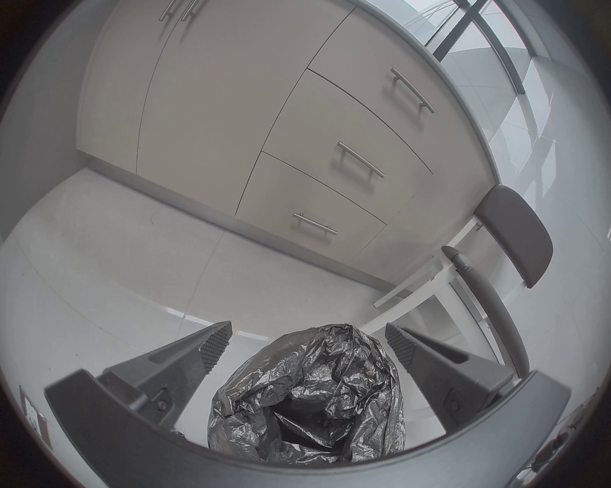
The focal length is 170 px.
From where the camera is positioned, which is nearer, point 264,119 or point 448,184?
point 264,119

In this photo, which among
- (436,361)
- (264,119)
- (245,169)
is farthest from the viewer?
(245,169)

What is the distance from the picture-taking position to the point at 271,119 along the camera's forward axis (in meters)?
0.32

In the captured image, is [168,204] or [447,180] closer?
[447,180]

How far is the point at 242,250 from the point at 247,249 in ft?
0.07

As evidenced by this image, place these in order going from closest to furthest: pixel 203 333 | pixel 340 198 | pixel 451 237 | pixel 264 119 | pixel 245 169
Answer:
pixel 203 333
pixel 264 119
pixel 245 169
pixel 340 198
pixel 451 237

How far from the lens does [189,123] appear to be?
0.30m

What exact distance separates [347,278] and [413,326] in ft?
1.75

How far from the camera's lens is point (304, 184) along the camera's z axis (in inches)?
16.98

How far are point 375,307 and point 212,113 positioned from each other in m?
0.95

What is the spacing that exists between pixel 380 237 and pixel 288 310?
1.316 ft

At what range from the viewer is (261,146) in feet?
1.18

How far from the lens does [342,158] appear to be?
384mm

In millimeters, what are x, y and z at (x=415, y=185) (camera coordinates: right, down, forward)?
(334, -181, 427)

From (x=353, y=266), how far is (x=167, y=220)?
2.346 feet

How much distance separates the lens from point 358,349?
0.21 m

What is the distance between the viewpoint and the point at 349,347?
8.27 inches

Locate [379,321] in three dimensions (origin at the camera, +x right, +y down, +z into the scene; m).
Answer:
(0.185, 0.194, 0.368)

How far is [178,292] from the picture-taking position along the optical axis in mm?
347

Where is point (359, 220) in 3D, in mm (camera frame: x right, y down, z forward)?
(173, -77, 512)

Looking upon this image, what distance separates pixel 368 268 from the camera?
67.0 cm

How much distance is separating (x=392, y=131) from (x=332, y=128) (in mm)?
156
